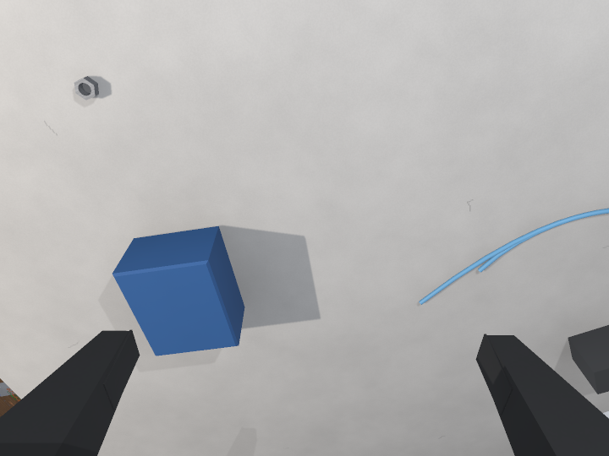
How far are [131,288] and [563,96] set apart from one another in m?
0.260

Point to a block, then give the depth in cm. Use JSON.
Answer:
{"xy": [182, 290], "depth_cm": 23.4}

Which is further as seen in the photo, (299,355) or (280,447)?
(280,447)

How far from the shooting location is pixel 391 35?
0.200m

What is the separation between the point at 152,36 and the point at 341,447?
1.249 ft

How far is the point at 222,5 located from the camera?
19.1 cm

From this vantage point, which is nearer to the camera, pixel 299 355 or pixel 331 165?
pixel 331 165

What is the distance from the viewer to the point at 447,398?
1.165ft

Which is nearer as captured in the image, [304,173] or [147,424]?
[304,173]

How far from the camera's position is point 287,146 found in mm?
229

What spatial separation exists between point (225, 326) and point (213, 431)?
0.184 meters

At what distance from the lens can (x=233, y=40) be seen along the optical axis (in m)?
0.199

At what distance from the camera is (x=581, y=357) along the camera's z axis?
303mm

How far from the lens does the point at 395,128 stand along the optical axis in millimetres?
225

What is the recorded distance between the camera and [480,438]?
390 millimetres

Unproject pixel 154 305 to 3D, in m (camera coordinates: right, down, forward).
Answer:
(-0.089, 0.046, 0.240)

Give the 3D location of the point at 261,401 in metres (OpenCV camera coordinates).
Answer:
(-0.037, 0.151, 0.353)

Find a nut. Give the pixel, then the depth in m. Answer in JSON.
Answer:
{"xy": [82, 91], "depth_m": 0.209}

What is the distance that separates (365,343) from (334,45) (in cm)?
21.7
